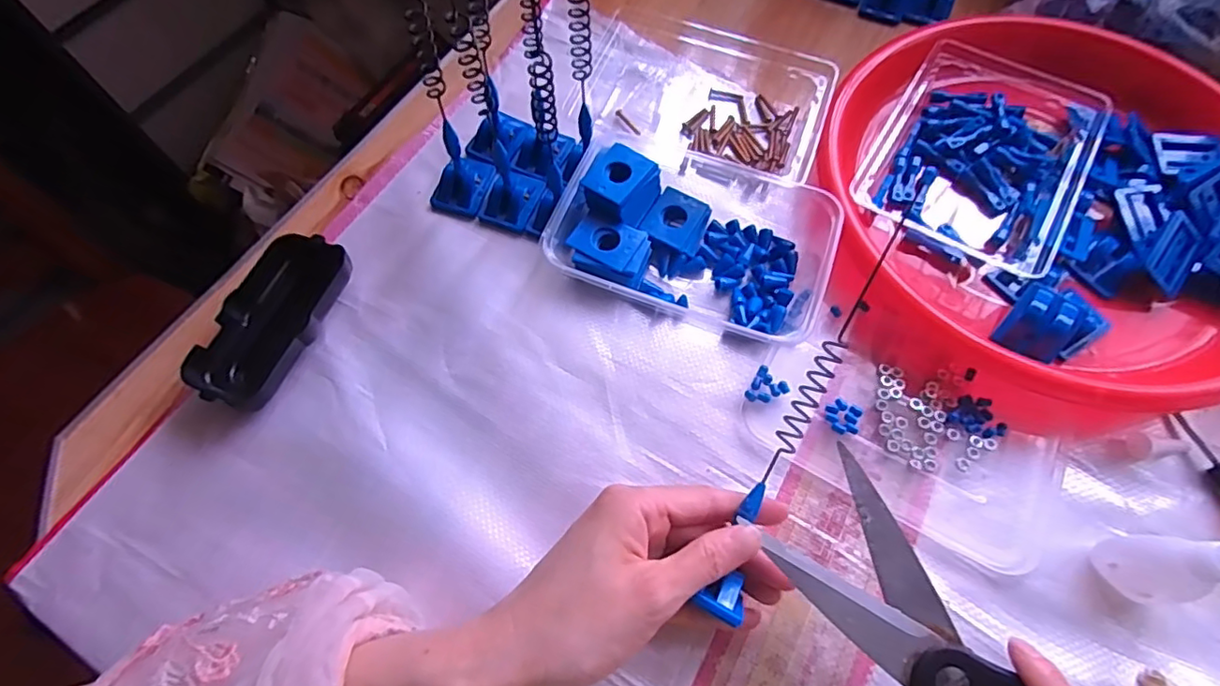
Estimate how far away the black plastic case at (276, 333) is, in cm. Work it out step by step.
Opposite edges: (323, 237), (205, 399)
Real span ≈ 12.0 cm
Span in pixels = √((323 - 205)² + (399 - 237)²) = 200 px
Focal length ≈ 590 px
Depth = focal length · real span / span in pixels = 590 · 12.0 / 200 = 35.4 cm
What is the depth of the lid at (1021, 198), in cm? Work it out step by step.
Opposite edges: (885, 118), (1080, 194)
Real span ≈ 14.2 cm
Span in pixels = √((1080 - 885)² + (194 - 118)²) = 209 px
Depth = focal length · real span / span in pixels = 590 · 14.2 / 209 = 40.1 cm
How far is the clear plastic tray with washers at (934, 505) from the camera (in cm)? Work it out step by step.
Opposite edges: (791, 399), (1055, 514)
Real span ≈ 16.4 cm
Span in pixels = √((1055 - 791)² + (514 - 399)²) = 288 px
Depth = focal length · real span / span in pixels = 590 · 16.4 / 288 = 33.6 cm
